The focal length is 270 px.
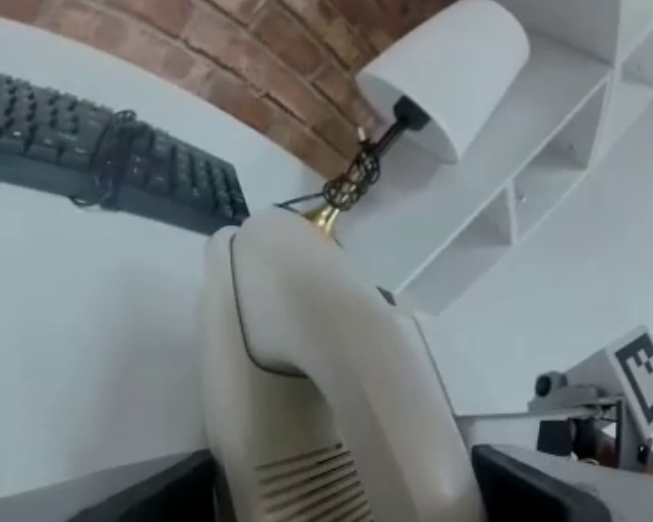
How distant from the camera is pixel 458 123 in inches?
10.39

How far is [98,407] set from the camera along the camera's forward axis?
8.1 cm

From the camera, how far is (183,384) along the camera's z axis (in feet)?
0.387

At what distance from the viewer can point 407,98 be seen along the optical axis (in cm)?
27.5

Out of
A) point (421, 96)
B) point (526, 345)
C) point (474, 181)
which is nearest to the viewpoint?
point (421, 96)

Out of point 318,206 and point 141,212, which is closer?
point 141,212

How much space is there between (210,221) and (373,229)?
252mm

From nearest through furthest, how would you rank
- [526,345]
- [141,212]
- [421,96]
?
[141,212] < [421,96] < [526,345]

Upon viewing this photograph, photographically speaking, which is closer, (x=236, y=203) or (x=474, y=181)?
(x=236, y=203)

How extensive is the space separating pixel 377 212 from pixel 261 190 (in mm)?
173

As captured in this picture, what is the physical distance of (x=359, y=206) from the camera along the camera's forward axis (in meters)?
0.441

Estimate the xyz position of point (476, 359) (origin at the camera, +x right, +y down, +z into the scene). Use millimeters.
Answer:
(481, 299, 741)

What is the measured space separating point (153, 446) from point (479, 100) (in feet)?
1.302

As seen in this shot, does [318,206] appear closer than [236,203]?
No

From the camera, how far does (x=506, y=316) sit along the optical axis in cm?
72.4

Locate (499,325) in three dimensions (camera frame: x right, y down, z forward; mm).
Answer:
(543, 184, 730)

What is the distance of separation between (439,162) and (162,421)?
42.0 cm

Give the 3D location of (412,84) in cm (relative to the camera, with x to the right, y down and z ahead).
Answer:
(8.1, -17.8, 24.6)

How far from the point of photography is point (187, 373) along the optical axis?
0.124 m

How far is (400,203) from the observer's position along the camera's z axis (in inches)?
15.57

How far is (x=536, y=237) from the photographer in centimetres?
72.1

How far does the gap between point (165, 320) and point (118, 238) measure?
73 mm
